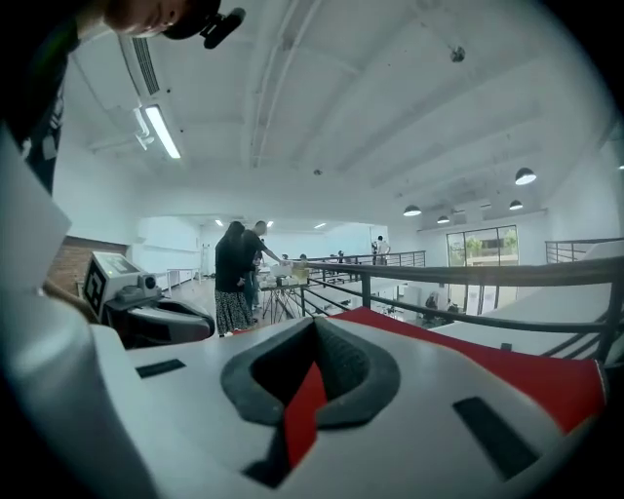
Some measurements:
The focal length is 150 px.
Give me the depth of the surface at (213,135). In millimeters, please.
2224 millimeters
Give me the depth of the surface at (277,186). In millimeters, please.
3729 millimeters
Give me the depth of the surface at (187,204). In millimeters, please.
2947 millimeters
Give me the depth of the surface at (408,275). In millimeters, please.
757 millimeters
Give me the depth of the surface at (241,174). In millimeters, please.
3359 millimeters
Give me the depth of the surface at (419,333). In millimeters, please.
522 millimeters
